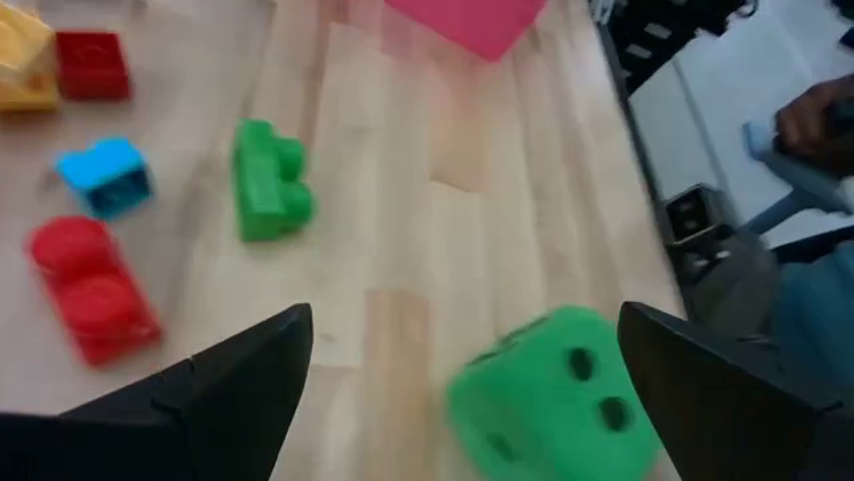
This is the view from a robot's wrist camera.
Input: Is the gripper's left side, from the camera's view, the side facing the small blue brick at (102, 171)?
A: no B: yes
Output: B: yes
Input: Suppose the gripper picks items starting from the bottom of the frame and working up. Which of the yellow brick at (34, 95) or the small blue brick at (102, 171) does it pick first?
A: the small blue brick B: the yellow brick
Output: A: the small blue brick
